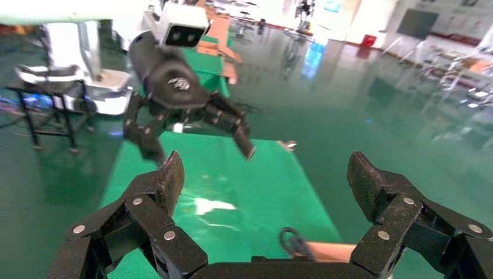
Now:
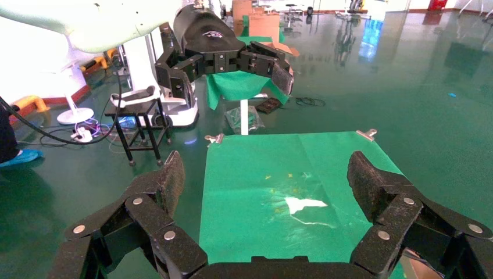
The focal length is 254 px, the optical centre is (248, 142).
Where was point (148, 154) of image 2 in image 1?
[62, 140]
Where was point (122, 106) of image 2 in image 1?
[32, 81]
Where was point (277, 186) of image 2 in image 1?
[188, 187]
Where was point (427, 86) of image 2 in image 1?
[351, 111]
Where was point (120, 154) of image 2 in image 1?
[24, 137]
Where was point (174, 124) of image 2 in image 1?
[100, 111]
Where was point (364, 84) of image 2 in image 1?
[300, 100]
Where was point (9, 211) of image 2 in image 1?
out of view
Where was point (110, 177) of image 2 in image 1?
[5, 162]
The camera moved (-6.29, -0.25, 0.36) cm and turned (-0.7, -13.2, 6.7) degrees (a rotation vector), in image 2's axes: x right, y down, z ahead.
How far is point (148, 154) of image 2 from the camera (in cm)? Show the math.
Match in image 1: (62, 140)
Lens distortion: small
With the camera's turn undone = (62, 140) rotated by (0.7, 13.2, -6.7) degrees = (141, 153)
Disparity in x = 141 - 148 = -7 px, too small to triangulate
Depth by eye ~ 182.2 cm
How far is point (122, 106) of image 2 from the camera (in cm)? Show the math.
Match in image 1: (32, 81)
Lens distortion: small
With the camera's turn undone = (32, 81) rotated by (0.7, 13.2, -6.7) degrees = (113, 106)
Disparity in x = 113 - 122 = -9 px, too small to triangulate
Depth by eye ~ 149.6 cm
